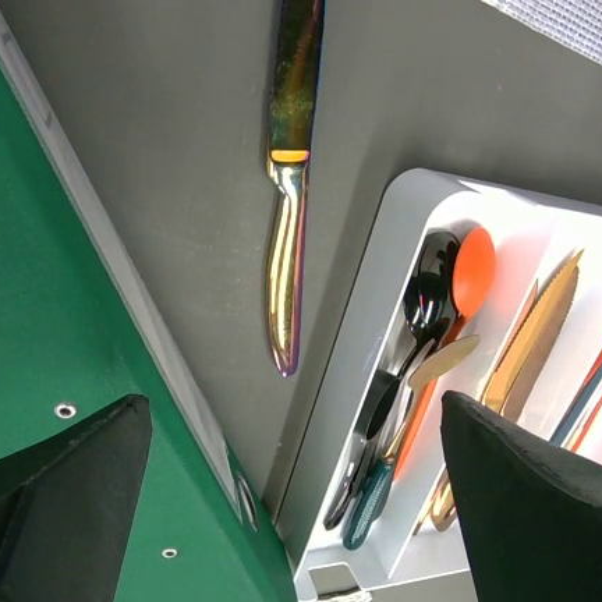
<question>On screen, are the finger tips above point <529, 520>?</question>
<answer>yep</answer>
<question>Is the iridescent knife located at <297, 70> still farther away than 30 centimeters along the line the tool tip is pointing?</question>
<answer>nope</answer>
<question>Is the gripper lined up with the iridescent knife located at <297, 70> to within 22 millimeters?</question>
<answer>nope</answer>
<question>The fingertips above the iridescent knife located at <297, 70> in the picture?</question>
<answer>nope</answer>
